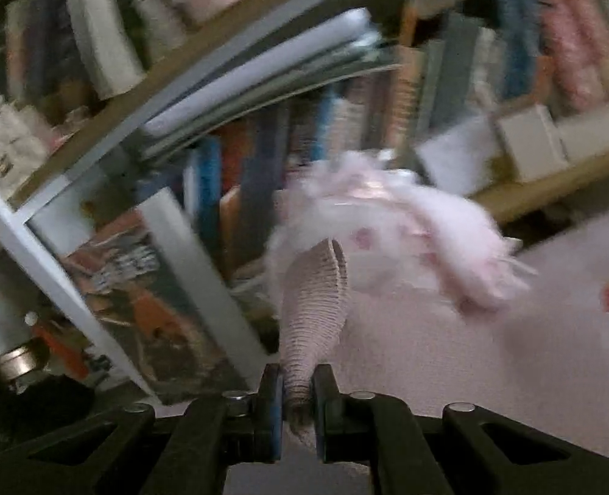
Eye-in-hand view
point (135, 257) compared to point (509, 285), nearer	Point (509, 285)
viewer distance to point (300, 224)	377 mm
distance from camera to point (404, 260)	355 mm
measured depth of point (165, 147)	472 mm
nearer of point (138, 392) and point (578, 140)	Point (578, 140)
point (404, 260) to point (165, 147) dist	284 mm
